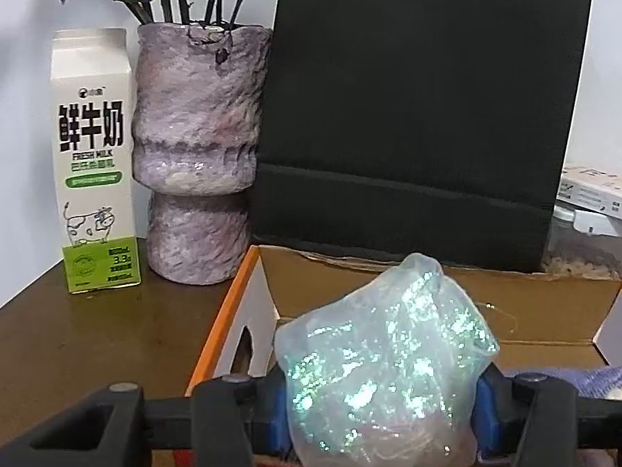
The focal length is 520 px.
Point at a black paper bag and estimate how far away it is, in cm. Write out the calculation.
Location: (417, 104)
Edge pixels: (266, 81), (568, 129)
Size in pixels = √((568 − 266)² + (129 − 81)²) = 306 px
Actual size ≈ 25.1 cm
Distance = focal length × actual size / size in pixels = 520 × 25.1 / 306 = 42.7 cm
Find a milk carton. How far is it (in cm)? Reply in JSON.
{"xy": [94, 95], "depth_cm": 37.4}
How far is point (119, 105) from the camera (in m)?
0.390
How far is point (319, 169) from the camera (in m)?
0.431
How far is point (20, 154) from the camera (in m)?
0.559
